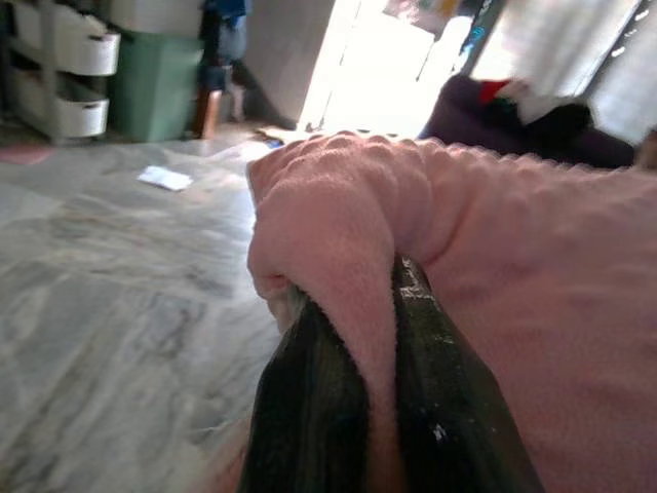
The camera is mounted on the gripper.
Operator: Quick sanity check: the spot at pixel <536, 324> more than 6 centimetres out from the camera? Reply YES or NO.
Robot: YES
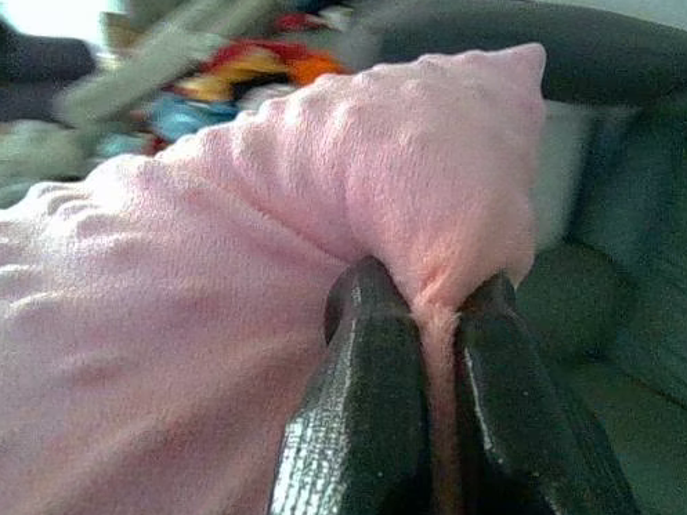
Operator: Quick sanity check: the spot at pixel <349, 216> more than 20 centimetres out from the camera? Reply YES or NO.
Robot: NO
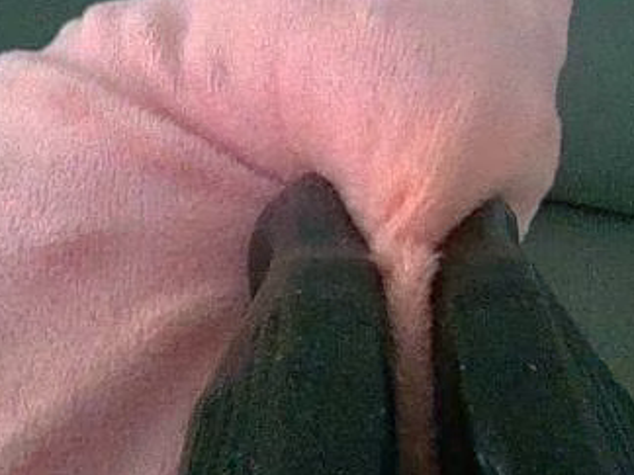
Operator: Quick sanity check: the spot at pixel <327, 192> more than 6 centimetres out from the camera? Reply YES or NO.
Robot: YES
